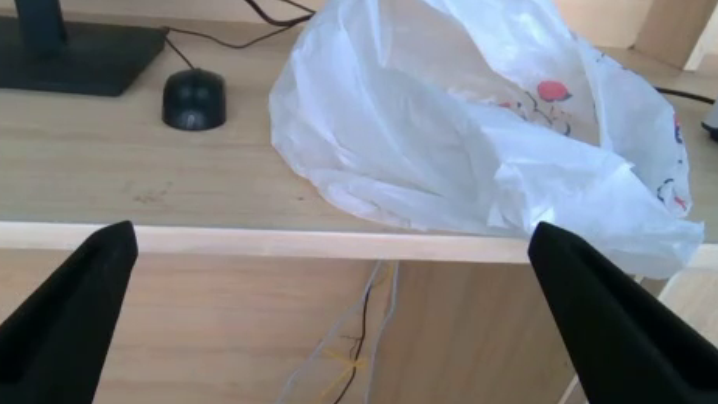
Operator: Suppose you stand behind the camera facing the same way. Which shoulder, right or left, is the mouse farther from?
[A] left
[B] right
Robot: B
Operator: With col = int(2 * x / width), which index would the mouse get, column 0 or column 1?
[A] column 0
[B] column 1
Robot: A
